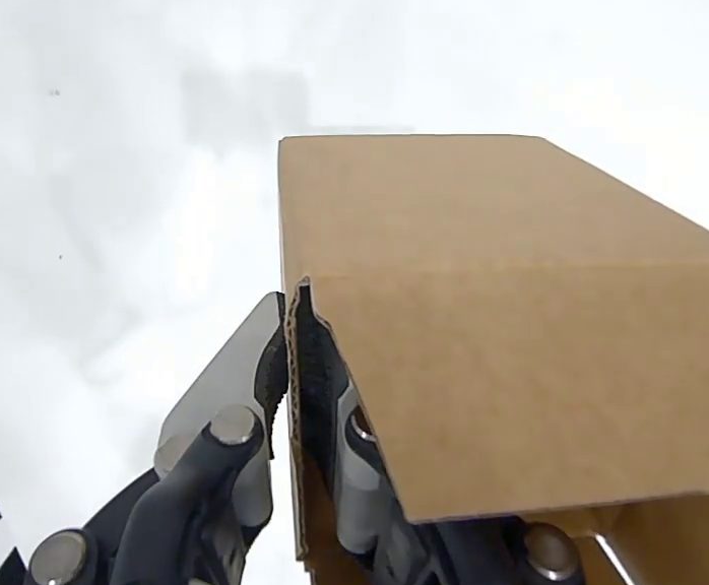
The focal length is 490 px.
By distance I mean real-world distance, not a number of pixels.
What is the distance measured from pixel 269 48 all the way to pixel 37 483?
331 millimetres

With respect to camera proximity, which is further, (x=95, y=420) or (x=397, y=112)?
(x=95, y=420)

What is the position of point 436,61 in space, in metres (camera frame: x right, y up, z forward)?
(0.045, 0.131, 0.282)

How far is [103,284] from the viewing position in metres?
0.297

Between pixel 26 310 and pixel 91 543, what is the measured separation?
282 millimetres

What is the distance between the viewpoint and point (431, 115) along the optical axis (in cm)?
28.9

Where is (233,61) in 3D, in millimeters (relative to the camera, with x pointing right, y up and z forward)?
(-70, 128, 272)

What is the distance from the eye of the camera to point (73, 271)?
0.964 ft

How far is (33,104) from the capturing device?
0.267 meters

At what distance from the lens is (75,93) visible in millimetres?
268

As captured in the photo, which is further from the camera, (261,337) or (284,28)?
(284,28)

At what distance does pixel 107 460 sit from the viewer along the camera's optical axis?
0.329 meters

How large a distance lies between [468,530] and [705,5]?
354 millimetres

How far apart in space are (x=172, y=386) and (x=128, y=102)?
0.581ft

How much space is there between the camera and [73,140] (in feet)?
0.900

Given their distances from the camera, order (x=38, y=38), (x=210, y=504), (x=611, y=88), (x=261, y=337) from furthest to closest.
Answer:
(x=611, y=88) → (x=38, y=38) → (x=261, y=337) → (x=210, y=504)

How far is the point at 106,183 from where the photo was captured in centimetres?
28.2
